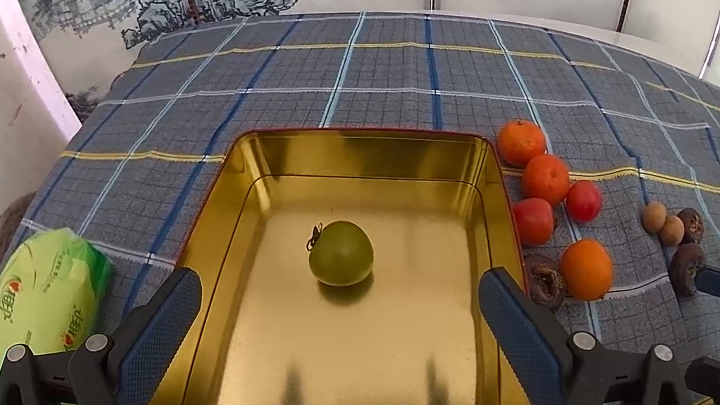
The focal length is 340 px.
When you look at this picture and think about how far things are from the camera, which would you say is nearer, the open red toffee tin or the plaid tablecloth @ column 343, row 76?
the open red toffee tin
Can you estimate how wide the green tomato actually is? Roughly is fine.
4 cm
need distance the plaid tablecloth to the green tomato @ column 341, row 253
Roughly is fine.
24 cm
